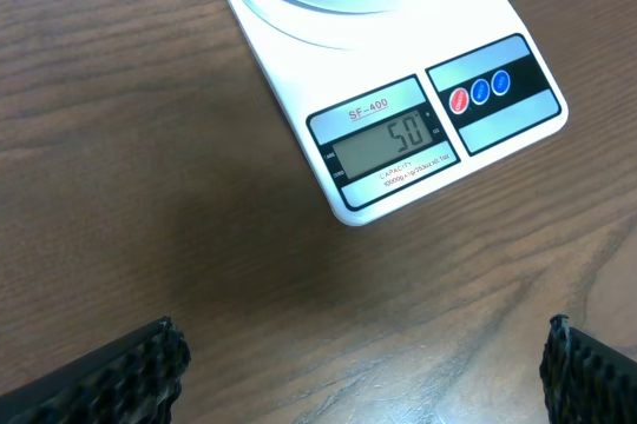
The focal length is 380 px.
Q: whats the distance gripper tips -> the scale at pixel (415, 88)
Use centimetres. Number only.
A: 15.5
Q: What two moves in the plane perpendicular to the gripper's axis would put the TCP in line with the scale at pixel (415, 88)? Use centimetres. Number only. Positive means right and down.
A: 2.7, -4.1
